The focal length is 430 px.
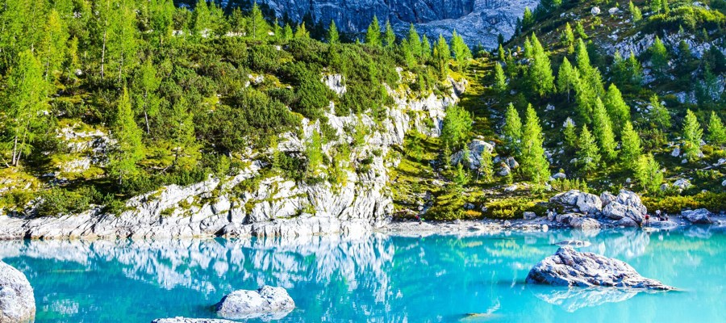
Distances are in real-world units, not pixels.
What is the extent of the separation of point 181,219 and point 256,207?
28.2 ft

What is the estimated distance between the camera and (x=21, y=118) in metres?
49.8

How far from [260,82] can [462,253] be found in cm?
5619

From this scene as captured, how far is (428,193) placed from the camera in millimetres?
67625

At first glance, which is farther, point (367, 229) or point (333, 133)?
point (333, 133)

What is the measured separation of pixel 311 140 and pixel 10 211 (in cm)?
3754

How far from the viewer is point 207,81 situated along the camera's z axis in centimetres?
7250

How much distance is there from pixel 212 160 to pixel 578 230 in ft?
150

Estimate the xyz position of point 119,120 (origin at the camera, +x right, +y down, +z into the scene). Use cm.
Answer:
(-2962, -496, 5231)

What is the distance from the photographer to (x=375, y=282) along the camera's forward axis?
23.5 metres

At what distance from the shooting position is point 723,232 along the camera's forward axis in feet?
139

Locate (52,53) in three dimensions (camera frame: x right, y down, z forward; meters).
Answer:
(-43.24, -15.01, 59.88)

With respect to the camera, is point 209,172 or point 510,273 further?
point 209,172

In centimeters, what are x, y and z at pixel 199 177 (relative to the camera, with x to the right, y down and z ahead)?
(-2025, 195, 5325)

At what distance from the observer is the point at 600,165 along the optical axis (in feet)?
238

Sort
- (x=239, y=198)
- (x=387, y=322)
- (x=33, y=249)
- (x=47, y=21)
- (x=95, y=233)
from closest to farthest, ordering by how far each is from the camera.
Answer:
(x=387, y=322), (x=33, y=249), (x=95, y=233), (x=239, y=198), (x=47, y=21)

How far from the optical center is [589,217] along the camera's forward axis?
176 feet

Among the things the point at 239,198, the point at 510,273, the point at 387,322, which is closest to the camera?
the point at 387,322

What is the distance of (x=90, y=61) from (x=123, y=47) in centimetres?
631

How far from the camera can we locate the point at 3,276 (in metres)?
15.9

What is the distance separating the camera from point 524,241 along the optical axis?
40469 millimetres

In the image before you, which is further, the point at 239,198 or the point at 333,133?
the point at 333,133

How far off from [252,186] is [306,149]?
1092cm
